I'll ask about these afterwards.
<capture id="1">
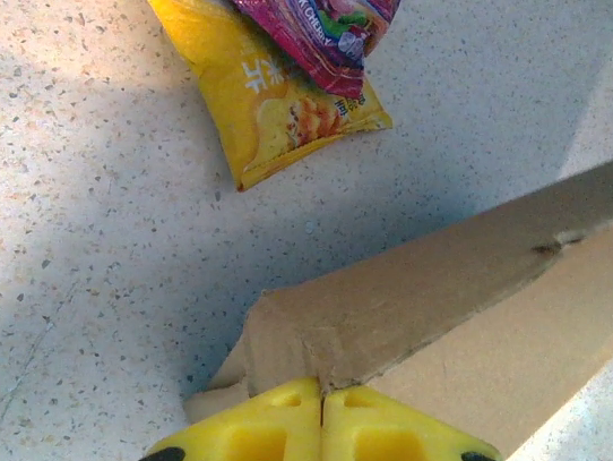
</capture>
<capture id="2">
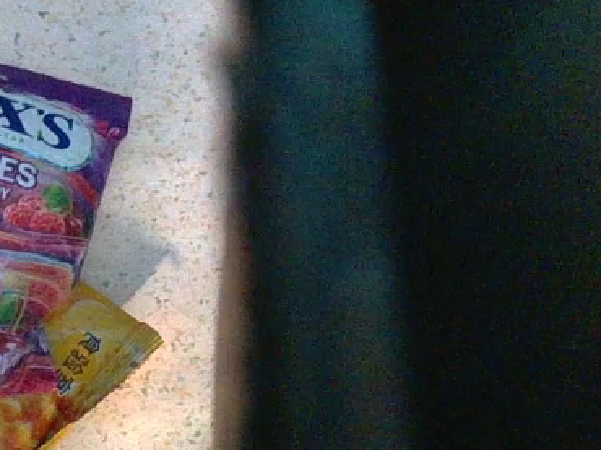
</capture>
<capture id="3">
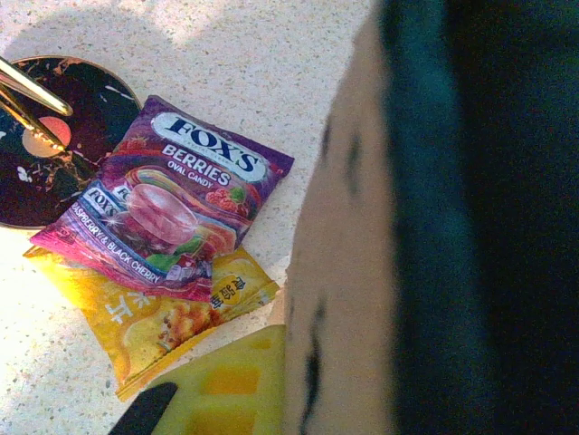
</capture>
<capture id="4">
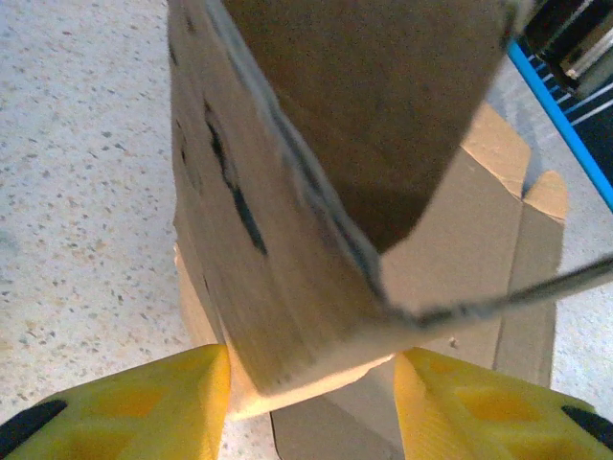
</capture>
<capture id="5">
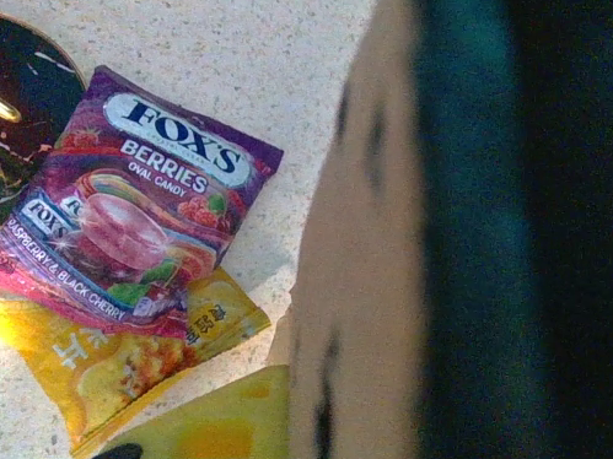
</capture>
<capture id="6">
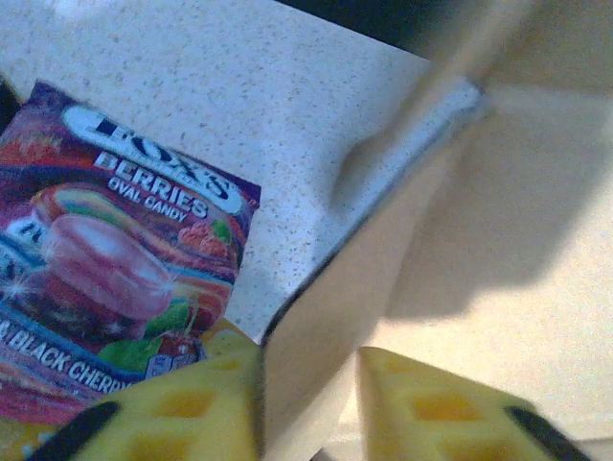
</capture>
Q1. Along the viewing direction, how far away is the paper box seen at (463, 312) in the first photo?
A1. 10.4cm

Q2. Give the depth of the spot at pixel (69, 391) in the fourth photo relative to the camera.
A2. 6.8cm

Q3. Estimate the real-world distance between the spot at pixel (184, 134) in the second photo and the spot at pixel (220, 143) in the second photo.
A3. 2.0cm

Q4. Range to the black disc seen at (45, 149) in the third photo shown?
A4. 27.8cm

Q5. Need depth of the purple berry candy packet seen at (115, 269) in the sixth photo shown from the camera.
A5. 14.2cm

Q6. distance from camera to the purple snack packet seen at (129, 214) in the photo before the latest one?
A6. 26.3cm

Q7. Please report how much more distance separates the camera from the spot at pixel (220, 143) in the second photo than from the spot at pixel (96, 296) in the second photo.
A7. 4.7cm

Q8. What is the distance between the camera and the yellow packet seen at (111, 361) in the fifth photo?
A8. 27.1cm

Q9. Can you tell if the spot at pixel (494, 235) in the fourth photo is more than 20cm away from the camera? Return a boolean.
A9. True

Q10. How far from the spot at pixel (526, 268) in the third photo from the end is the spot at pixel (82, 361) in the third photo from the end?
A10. 34.9cm

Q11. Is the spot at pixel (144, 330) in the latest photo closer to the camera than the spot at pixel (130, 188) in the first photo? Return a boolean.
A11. True

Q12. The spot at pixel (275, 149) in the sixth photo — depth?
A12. 28.5cm

